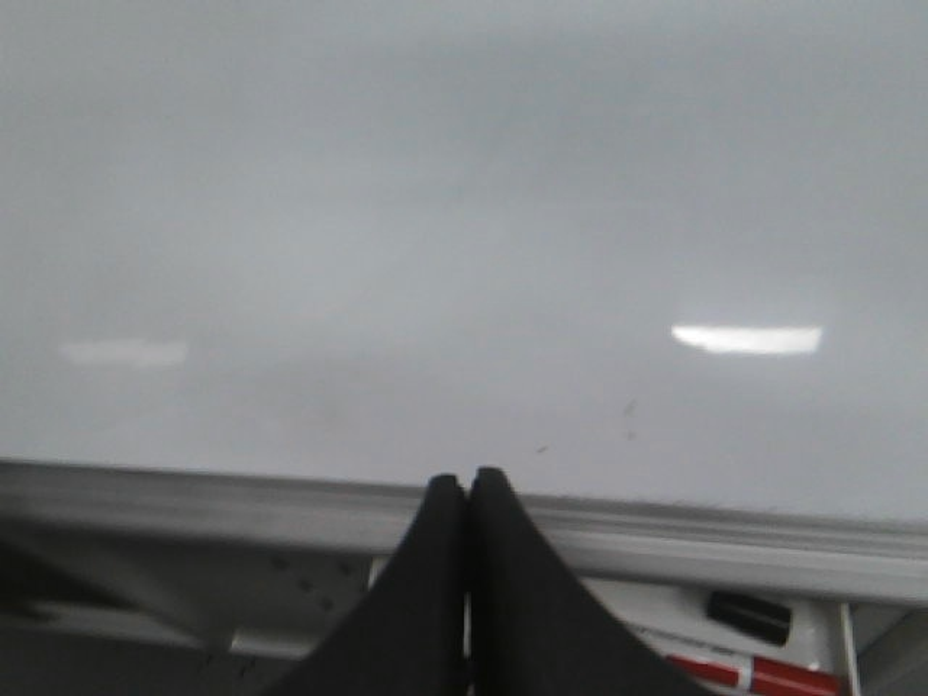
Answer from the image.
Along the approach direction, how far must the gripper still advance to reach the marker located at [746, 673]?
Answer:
12.7 centimeters forward.
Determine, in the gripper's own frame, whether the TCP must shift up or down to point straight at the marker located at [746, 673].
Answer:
Down.
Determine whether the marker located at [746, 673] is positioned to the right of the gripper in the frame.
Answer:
yes
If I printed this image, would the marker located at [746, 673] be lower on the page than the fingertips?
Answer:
Yes.
